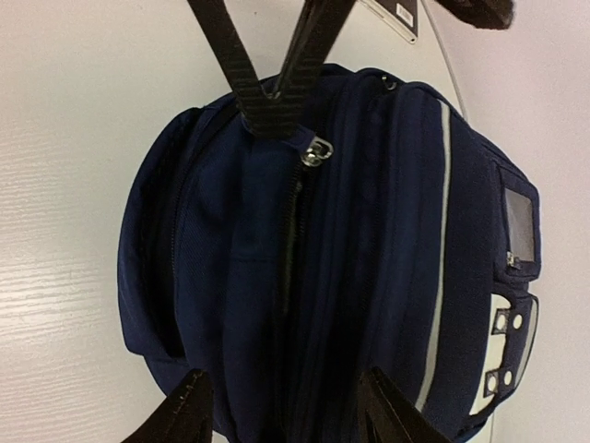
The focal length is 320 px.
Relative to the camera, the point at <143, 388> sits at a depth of 19.2 centimetres.
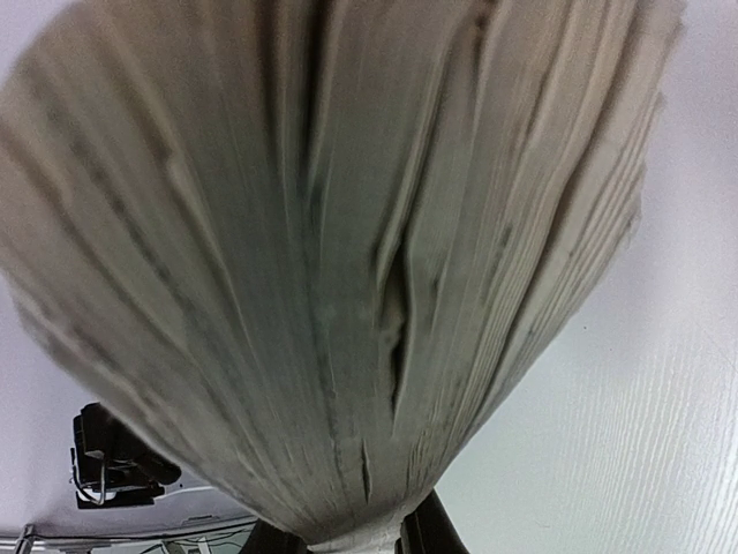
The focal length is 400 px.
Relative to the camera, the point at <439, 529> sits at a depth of 6.3 centimetres.
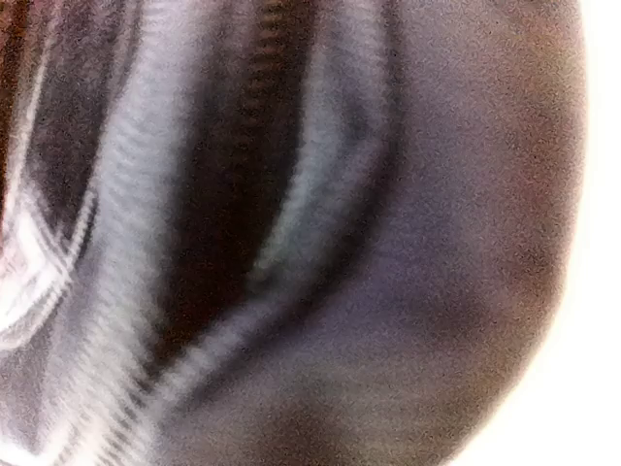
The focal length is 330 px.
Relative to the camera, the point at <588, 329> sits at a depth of 7.2 centimetres.
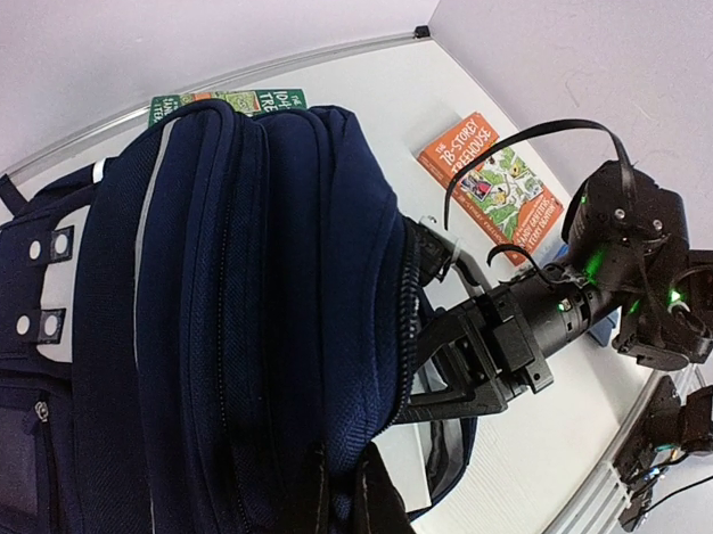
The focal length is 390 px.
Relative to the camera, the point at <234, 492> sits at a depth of 9.1 centimetres.
